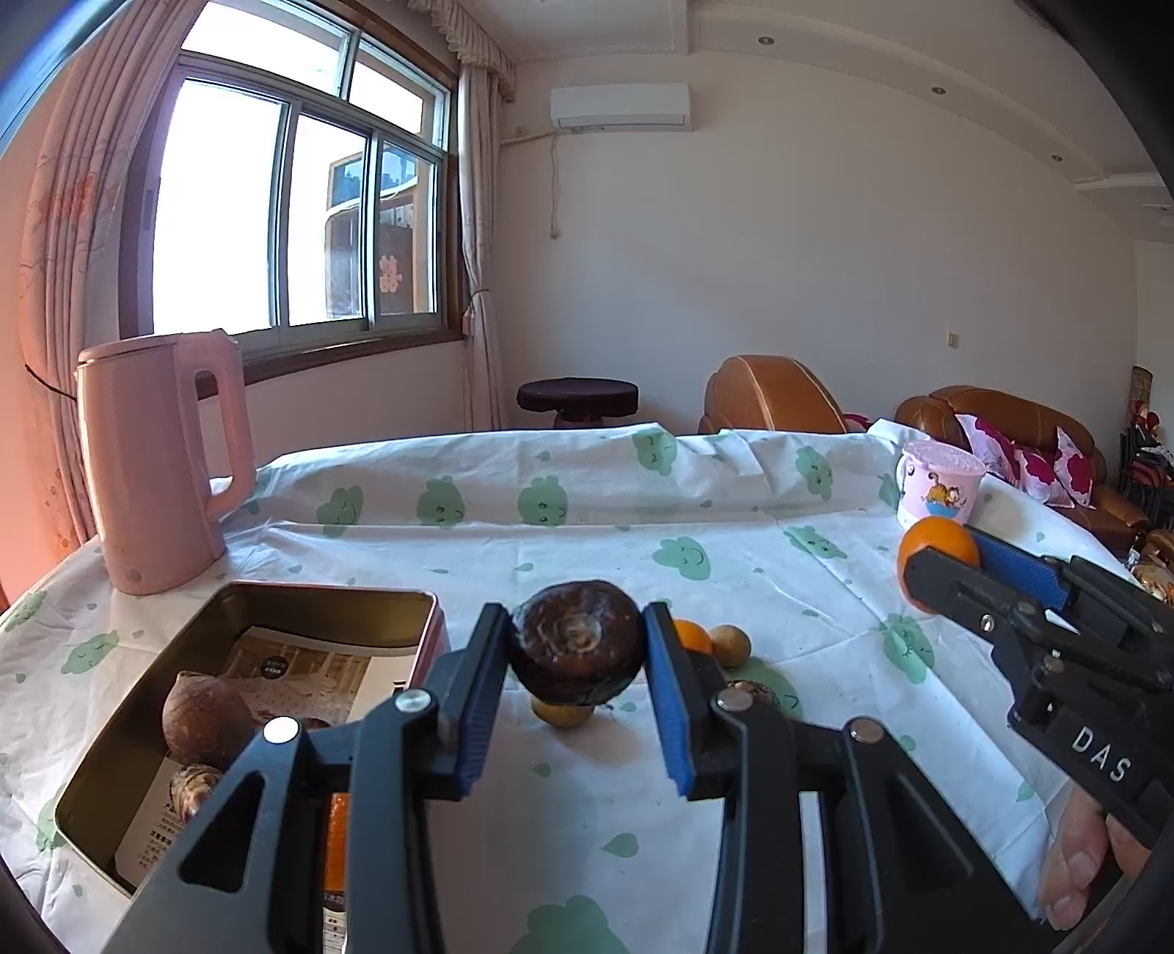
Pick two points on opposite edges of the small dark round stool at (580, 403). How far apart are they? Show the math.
True size ≈ 57.6 cm
Endpoints: (517, 403), (638, 403)
Size in pixels = 638 - 517 = 121 px
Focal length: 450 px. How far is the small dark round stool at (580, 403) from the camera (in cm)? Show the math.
Depth = focal length × true size / size in pixels = 450 × 57.6 / 121 = 214.2 cm
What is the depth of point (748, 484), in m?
0.412
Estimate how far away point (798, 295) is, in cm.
208.8
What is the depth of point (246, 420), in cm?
30.9
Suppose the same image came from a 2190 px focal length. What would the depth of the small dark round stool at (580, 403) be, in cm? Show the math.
Depth = focal length × true size / size in pixels = 2190 × 57.6 / 121 = 1042.5 cm
